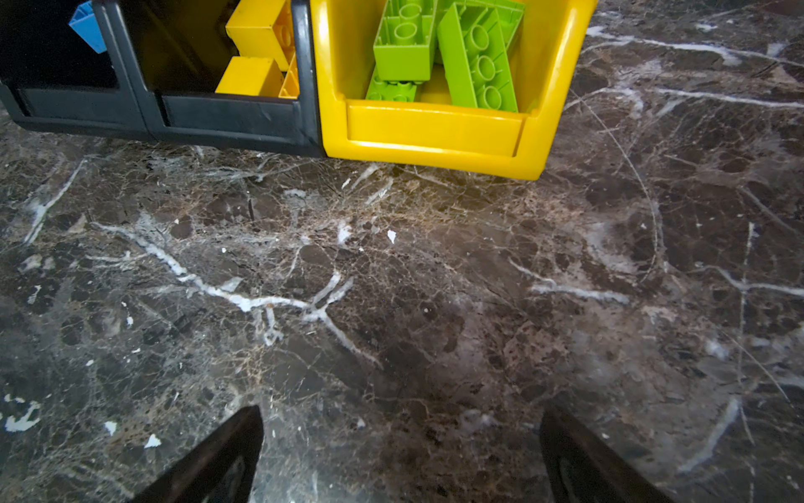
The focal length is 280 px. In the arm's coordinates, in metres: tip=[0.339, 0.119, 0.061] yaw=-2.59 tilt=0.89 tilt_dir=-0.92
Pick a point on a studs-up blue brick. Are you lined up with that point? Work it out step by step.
Studs-up blue brick: at (85, 27)
Where the gripper would land, going straight down: (408, 413)
Error right in the image ≈ -0.223 m
Error up in the image ≈ 0.235 m
Image right, in the arm's axes = (cos(yaw), sin(yaw)) = (cos(-2.59), sin(-2.59)) = (-0.852, -0.524)
Image up, in the arm's axes = (-sin(yaw), cos(yaw)) = (0.524, -0.852)
Move = error right × image right + error up × image up = -0.223 × (-0.852, -0.524) + 0.235 × (0.524, -0.852) = (0.313, -0.083) m
Target = tip + move = (0.339, 0.119) + (0.313, -0.083) = (0.652, 0.036) m
Length of the move = √(0.313² + (-0.083)²) = 0.324 m
Lined up (within 0.02 m)? 0.324 ≥ 0.02, so no
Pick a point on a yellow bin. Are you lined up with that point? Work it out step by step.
Yellow bin: at (431, 133)
Where the gripper would land, going straight down: (408, 413)
Error right in the image ≈ 0.018 m
Error up in the image ≈ 0.124 m
Image right, in the arm's axes = (cos(yaw), sin(yaw)) = (cos(-2.59), sin(-2.59)) = (-0.852, -0.524)
Image up, in the arm's axes = (-sin(yaw), cos(yaw)) = (0.524, -0.852)
Move = error right × image right + error up × image up = 0.018 × (-0.852, -0.524) + 0.124 × (0.524, -0.852) = (0.050, -0.115) m
Target = tip + move = (0.339, 0.119) + (0.050, -0.115) = (0.389, 0.004) m
Length of the move = √(0.050² + (-0.115)²) = 0.125 m
Lined up (within 0.02 m)? 0.125 ≥ 0.02, so no
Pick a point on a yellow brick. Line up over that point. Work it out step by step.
Yellow brick: at (252, 77)
Where the gripper would land, going straight down: (408, 413)
Error right in the image ≈ -0.095 m
Error up in the image ≈ 0.184 m
Image right, in the arm's axes = (cos(yaw), sin(yaw)) = (cos(-2.59), sin(-2.59)) = (-0.852, -0.524)
Image up, in the arm's axes = (-sin(yaw), cos(yaw)) = (0.524, -0.852)
Move = error right × image right + error up × image up = -0.095 × (-0.852, -0.524) + 0.184 × (0.524, -0.852) = (0.177, -0.107) m
Target = tip + move = (0.339, 0.119) + (0.177, -0.107) = (0.516, 0.012) m
Length of the move = √(0.177² + (-0.107)²) = 0.207 m
Lined up already (within 0.02 m)? 0.207 ≥ 0.02, so no
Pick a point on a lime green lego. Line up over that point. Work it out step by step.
Lime green lego: at (470, 30)
Where the gripper would land, going straight down: (408, 413)
Error right in the image ≈ 0.043 m
Error up in the image ≈ 0.185 m
Image right, in the arm's axes = (cos(yaw), sin(yaw)) = (cos(-2.59), sin(-2.59)) = (-0.852, -0.524)
Image up, in the arm's axes = (-sin(yaw), cos(yaw)) = (0.524, -0.852)
Move = error right × image right + error up × image up = 0.043 × (-0.852, -0.524) + 0.185 × (0.524, -0.852) = (0.060, -0.180) m
Target = tip + move = (0.339, 0.119) + (0.060, -0.180) = (0.399, -0.061) m
Length of the move = √(0.060² + (-0.180)²) = 0.190 m
Lined up already (within 0.02 m)? 0.190 ≥ 0.02, so no
